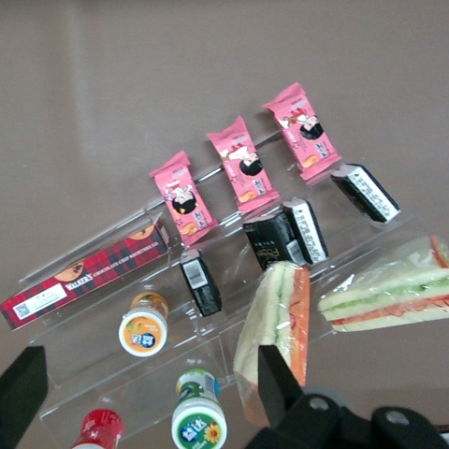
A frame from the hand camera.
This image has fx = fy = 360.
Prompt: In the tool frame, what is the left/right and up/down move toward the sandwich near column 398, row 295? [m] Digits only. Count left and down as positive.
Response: [-0.223, 0.040]

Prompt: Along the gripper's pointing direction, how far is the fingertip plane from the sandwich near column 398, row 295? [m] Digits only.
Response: 0.191

